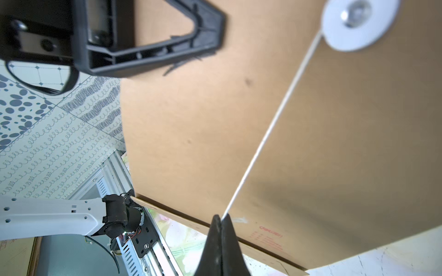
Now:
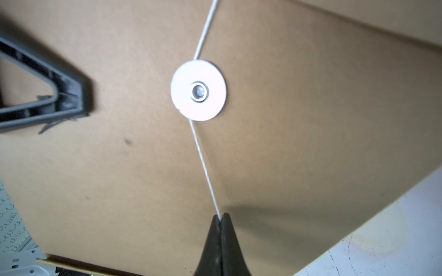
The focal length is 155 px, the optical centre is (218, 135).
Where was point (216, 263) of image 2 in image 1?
on the gripper
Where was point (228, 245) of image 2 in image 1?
on the gripper
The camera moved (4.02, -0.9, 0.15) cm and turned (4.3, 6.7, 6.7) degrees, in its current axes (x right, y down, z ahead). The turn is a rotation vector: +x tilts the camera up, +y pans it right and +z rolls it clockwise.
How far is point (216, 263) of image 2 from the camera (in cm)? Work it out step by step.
Match in image 1: it moves with the camera, so can't triangulate
Estimated depth ≈ 6.2 cm
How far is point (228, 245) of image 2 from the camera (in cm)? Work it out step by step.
Match in image 1: it moves with the camera, so can't triangulate
Estimated depth ≈ 6.9 cm
